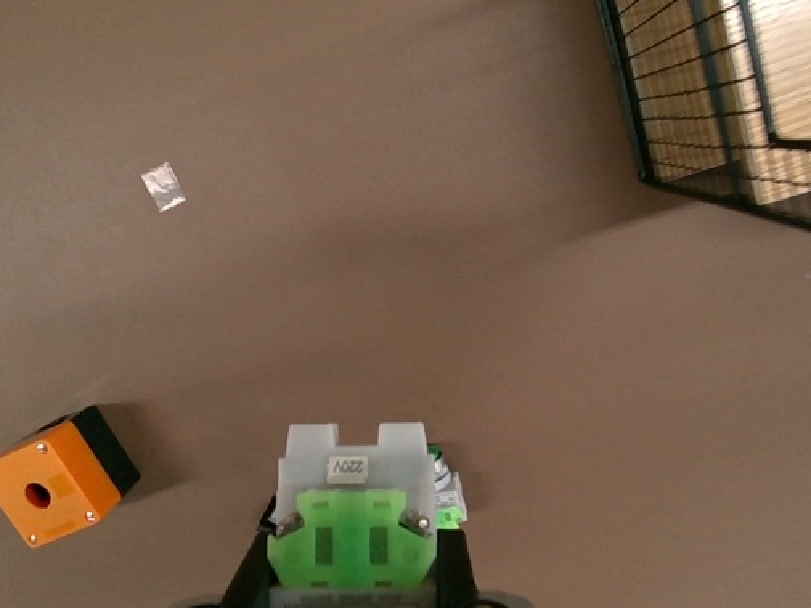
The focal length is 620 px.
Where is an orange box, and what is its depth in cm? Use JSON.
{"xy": [61, 482], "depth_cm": 46.4}
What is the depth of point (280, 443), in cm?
50.6
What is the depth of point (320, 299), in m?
0.464
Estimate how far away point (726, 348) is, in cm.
44.1
